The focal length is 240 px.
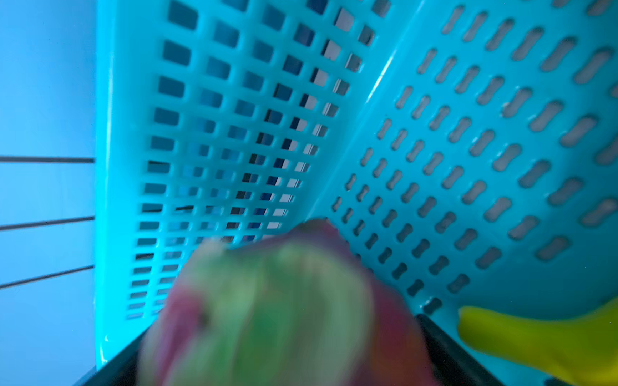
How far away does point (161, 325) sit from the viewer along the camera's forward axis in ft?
0.232

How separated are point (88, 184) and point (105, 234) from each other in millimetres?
35

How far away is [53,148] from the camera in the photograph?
0.324ft

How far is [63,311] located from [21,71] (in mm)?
143

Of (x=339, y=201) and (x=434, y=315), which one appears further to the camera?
(x=339, y=201)

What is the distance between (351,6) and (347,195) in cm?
7.9

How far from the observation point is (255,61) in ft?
0.287

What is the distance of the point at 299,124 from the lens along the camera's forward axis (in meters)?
0.115

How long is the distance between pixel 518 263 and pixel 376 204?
55mm

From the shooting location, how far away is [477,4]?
9.0cm

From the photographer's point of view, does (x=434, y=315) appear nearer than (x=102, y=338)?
Yes

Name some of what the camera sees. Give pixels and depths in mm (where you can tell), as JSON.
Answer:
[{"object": "dragon fruit", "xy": [272, 315]}, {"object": "yellow banana", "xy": [568, 345], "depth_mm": 72}]

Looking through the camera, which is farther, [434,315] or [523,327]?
[434,315]

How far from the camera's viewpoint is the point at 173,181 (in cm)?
10.1

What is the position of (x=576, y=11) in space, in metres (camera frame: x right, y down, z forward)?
(0.079, -0.050, 0.076)

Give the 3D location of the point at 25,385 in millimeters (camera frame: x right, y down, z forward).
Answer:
(-203, 129, 159)

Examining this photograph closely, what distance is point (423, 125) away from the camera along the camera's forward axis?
0.105m

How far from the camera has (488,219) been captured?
0.093 meters
